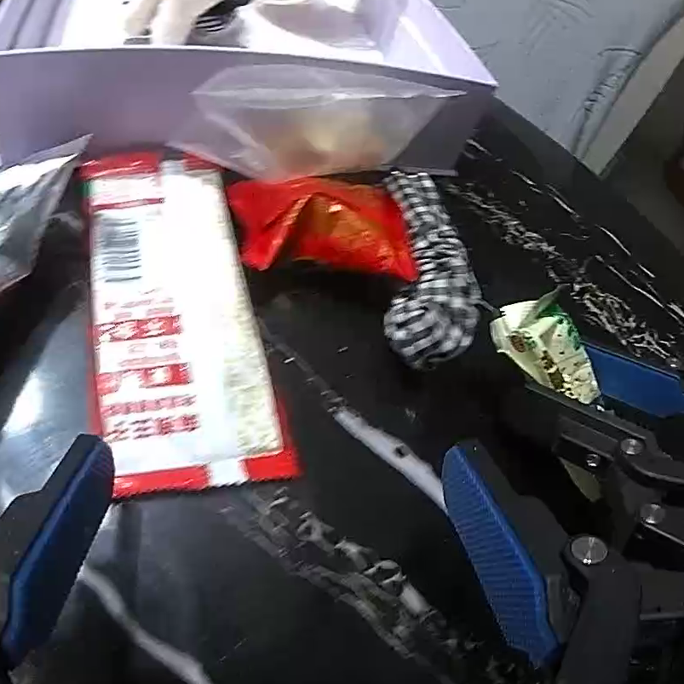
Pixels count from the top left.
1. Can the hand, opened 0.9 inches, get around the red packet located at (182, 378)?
nope
